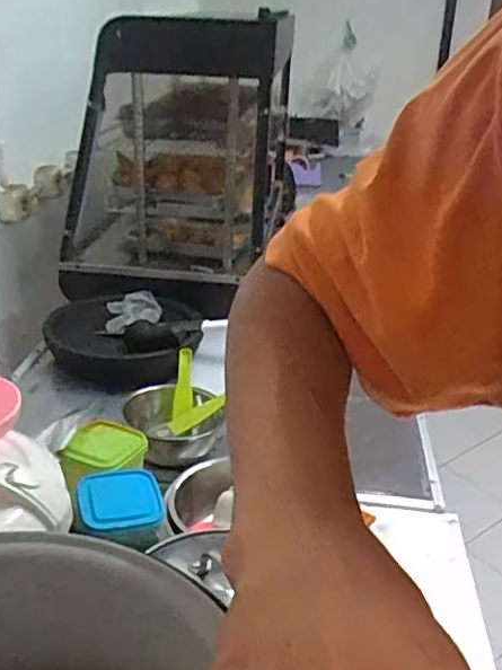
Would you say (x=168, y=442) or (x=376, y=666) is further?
(x=168, y=442)

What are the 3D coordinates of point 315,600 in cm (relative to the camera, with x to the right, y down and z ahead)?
(2.1, 8.7, 21.0)

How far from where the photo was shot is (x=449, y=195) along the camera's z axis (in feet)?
0.993

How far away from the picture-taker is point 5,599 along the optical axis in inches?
19.25

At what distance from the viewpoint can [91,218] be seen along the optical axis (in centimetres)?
149.0

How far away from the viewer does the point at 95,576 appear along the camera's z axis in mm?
480

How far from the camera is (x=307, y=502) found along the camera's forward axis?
0.270 meters

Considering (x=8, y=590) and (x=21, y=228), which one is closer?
(x=8, y=590)

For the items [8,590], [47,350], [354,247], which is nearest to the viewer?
[354,247]

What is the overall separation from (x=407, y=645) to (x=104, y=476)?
0.657 meters

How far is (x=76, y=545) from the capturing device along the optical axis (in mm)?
473

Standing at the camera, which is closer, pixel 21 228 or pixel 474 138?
pixel 474 138

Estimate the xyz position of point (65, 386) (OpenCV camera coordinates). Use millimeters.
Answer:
(-368, 102, 1283)

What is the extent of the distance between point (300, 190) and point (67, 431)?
74.30 inches

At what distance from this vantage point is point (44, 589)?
0.495 metres

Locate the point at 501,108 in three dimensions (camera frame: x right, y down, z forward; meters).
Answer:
(0.100, -0.090, 0.270)

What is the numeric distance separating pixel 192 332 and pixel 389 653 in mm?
1170

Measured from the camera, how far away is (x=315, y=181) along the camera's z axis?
267.3 centimetres

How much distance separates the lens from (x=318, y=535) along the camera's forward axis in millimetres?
249

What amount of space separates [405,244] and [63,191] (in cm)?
161.5

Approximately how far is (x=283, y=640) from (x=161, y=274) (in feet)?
4.476

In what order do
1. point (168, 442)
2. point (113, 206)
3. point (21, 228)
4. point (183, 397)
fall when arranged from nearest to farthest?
point (168, 442)
point (183, 397)
point (113, 206)
point (21, 228)

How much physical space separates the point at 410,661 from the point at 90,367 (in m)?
1.165
